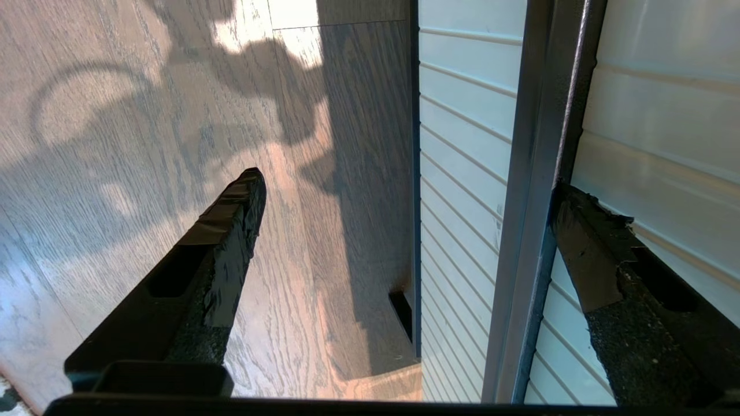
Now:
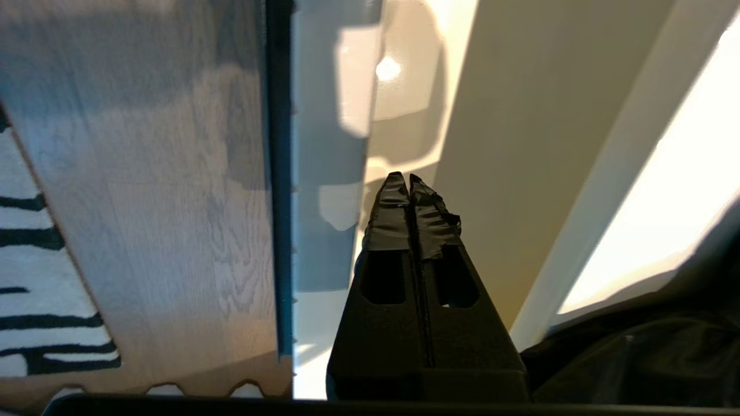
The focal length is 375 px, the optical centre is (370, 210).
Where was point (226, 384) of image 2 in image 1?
out of view
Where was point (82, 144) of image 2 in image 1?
[53, 316]
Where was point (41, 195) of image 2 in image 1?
[11, 389]
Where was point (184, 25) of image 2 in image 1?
[153, 150]
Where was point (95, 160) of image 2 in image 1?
[73, 330]
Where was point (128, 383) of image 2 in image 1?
out of view
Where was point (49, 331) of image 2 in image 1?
out of view
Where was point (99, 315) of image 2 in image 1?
out of view
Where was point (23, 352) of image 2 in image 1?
out of view
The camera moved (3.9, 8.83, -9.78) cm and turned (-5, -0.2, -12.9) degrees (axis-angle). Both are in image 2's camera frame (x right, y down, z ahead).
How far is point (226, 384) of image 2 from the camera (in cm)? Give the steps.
In image 1: out of view, so can't triangulate
Depth ≈ 83.1 cm
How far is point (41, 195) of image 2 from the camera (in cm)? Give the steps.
In image 1: (11, 389)
Lens distortion: small
Corrected for the turn = (11, 389) rotated by (5, 0.2, 12.9) degrees = (-3, 270)
Shift in y = 270 − 195 = 75 px
Pixels from centre = 270 − 210 = 60 px
Depth = (focal length × move down − pixels from centre × move ahead) ÷ shift = (375 × 8.83 − 60 × (-9.78)) ÷ 75 = (3311.25 − (-586.8)) ÷ 75 = 3898.05 ÷ 75 = 52.0 cm
